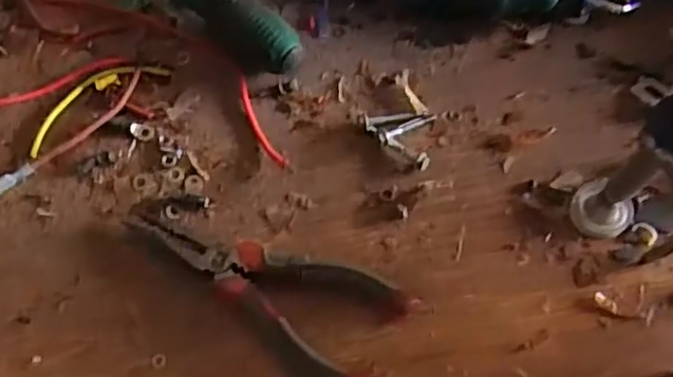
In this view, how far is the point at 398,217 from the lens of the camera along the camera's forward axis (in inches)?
14.06

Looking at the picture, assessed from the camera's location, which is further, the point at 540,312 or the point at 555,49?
the point at 555,49

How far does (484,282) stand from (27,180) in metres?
0.256

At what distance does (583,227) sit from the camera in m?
0.352

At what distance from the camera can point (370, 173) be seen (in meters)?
0.373

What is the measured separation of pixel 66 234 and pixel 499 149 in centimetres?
24.2

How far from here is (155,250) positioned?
0.348m

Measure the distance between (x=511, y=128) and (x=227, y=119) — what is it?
0.163 meters

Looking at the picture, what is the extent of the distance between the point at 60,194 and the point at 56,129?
0.143 ft

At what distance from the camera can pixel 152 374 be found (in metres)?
0.324

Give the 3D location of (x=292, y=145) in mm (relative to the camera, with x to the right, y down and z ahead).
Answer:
(-26, -25, 385)

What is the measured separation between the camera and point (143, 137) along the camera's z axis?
38.5 centimetres

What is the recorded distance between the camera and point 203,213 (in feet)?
1.189

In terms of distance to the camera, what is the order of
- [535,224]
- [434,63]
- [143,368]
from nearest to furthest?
[143,368] → [535,224] → [434,63]

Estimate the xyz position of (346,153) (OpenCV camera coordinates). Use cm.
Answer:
(0.5, -2.0, 38.1)

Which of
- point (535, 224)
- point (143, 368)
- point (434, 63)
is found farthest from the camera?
point (434, 63)

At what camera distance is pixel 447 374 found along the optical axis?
0.322 meters

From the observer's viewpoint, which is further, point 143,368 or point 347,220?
point 347,220

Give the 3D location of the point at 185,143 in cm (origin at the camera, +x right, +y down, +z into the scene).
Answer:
(-8.7, -2.6, 38.4)

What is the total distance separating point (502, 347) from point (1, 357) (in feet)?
0.803

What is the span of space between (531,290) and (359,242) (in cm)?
8.9

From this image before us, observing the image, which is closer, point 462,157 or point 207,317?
point 207,317

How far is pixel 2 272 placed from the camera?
34.9 centimetres
